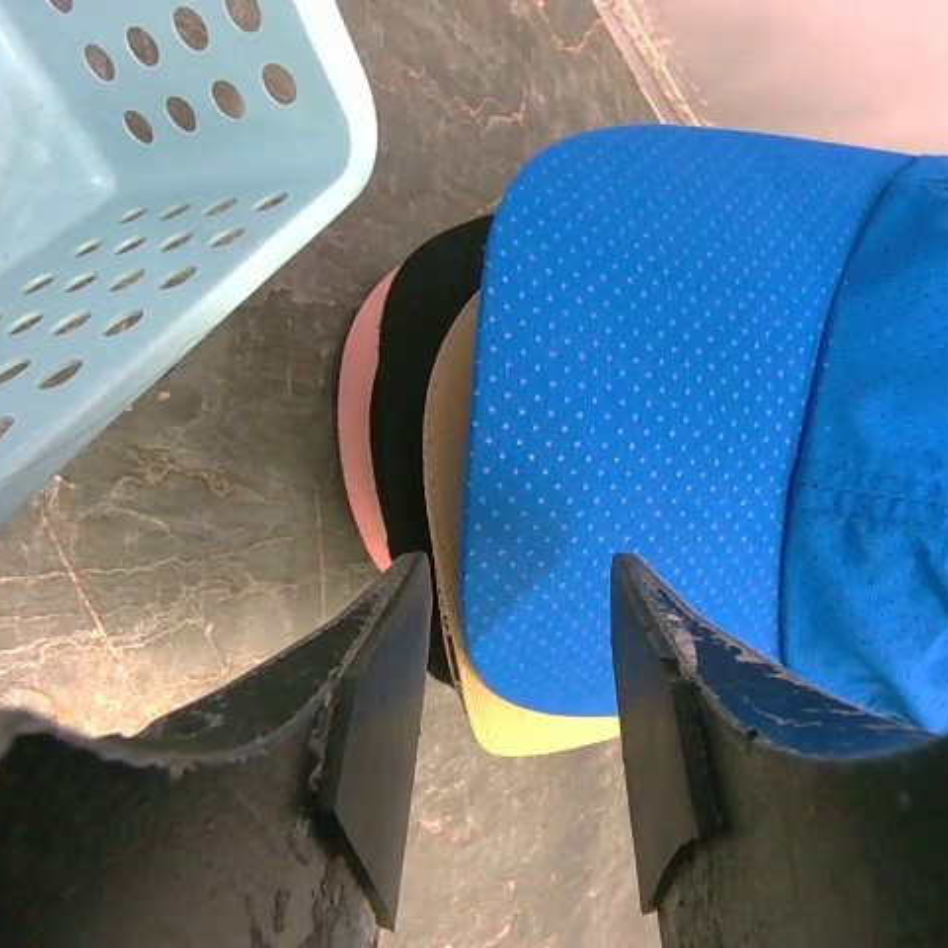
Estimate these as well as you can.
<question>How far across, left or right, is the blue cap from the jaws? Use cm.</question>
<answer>right: 6.9</answer>
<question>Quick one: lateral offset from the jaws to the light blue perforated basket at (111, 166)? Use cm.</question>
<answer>left: 10.4</answer>
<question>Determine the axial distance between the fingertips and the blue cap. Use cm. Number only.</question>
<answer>4.3</answer>
